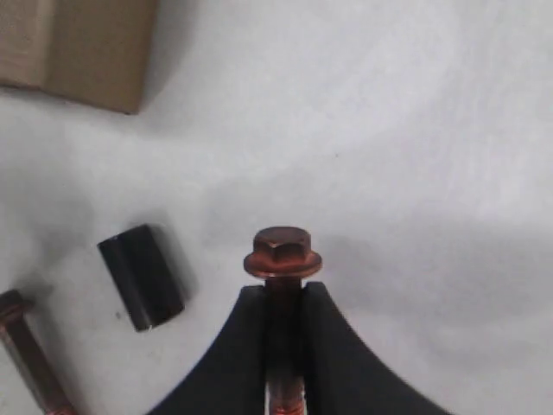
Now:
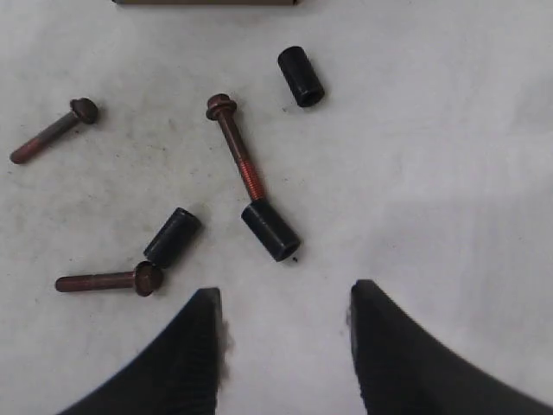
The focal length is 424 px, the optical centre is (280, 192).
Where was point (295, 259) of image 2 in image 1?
out of view
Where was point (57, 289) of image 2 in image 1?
out of view
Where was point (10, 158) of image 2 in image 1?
out of view
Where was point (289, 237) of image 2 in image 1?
out of view
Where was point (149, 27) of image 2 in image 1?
out of view
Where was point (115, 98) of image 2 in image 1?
out of view
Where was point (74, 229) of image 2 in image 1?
out of view
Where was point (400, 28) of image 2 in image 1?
[304, 201]
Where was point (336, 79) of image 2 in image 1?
[204, 272]
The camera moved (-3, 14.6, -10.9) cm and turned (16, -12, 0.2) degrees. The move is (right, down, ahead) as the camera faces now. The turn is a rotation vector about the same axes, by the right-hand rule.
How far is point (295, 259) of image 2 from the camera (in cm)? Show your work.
In image 1: out of view, so can't triangulate
Depth: about 24.2 cm
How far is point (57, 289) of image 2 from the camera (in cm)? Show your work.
In image 1: out of view, so can't triangulate
Depth: about 27.3 cm
